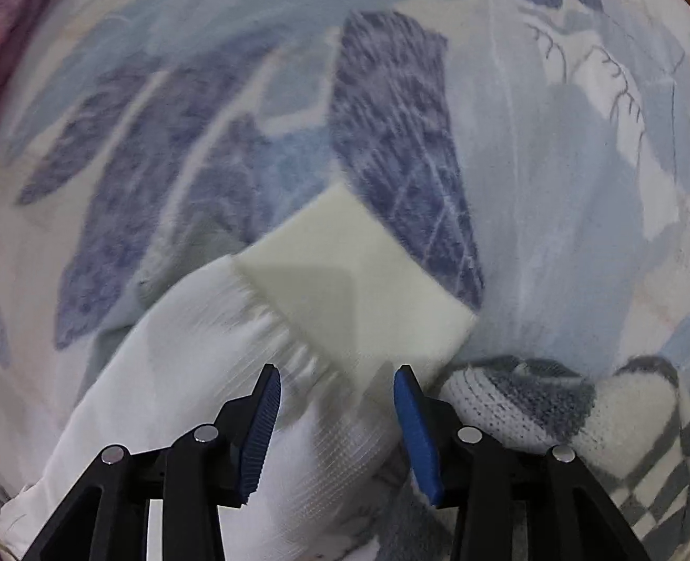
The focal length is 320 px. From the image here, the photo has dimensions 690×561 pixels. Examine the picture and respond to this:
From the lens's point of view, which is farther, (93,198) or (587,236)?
(93,198)

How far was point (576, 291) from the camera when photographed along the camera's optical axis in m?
0.145

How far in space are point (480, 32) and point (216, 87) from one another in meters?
0.172

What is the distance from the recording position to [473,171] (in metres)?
0.156

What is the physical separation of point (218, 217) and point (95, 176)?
4.34 inches

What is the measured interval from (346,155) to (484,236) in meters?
0.082

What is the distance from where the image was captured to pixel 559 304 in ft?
0.487

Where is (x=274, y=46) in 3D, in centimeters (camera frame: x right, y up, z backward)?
(-4.2, 14.5, -15.8)

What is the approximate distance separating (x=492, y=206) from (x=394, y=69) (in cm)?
9.4

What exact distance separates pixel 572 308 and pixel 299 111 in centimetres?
18.4

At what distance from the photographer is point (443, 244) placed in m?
0.157

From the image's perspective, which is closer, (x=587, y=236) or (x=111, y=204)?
(x=587, y=236)

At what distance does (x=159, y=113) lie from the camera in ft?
0.534

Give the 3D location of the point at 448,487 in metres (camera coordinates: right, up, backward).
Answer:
(0.025, -0.048, -0.062)

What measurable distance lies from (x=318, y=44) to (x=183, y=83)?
89 mm

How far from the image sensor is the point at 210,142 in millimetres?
162

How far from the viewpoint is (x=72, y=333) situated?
0.165 metres

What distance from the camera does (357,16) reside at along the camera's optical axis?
155mm

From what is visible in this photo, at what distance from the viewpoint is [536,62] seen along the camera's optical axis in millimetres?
153

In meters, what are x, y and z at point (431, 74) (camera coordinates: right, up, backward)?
(0.050, 0.118, -0.155)
